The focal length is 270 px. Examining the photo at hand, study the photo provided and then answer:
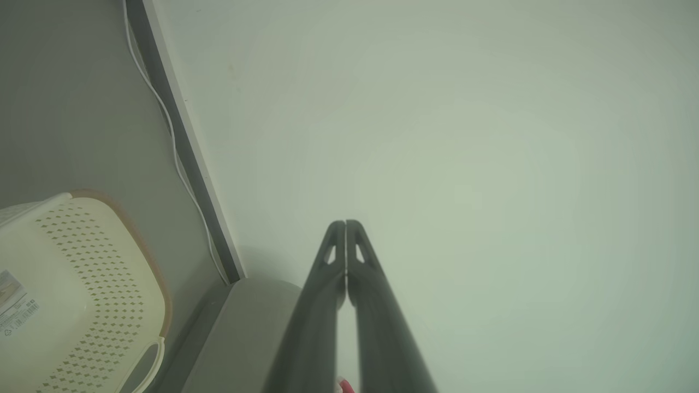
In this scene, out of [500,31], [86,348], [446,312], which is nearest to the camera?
[86,348]

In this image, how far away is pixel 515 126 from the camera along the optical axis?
2.035 feet

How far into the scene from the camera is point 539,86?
0.574m

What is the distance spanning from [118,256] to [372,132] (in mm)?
549

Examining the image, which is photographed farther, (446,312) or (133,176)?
(446,312)

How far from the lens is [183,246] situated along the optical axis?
0.714m

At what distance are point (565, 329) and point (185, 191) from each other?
4.256 feet

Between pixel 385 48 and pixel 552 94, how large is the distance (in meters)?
0.383

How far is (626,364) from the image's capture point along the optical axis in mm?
922

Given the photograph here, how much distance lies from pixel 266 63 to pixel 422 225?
58.4 cm

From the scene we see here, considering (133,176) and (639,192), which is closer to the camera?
(133,176)

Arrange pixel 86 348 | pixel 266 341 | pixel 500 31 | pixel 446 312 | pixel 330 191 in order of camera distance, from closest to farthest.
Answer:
pixel 86 348, pixel 500 31, pixel 266 341, pixel 330 191, pixel 446 312

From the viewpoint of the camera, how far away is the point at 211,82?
634 millimetres

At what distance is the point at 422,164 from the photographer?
27.05 inches

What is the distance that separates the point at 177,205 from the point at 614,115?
1.085 m

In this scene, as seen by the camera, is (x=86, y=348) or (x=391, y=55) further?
(x=391, y=55)

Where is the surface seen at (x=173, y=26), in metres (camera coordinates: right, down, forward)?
(-0.392, -0.365, 0.582)

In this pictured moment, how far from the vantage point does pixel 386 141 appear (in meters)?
0.665

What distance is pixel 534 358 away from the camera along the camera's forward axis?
98.4 cm

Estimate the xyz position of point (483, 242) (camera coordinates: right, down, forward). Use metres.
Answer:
(0.392, 0.154, 0.777)

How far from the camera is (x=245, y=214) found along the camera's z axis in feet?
2.674

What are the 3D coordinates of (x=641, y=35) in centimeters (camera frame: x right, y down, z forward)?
(59.9, -31.5, 50.5)

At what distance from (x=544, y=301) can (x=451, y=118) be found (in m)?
0.698
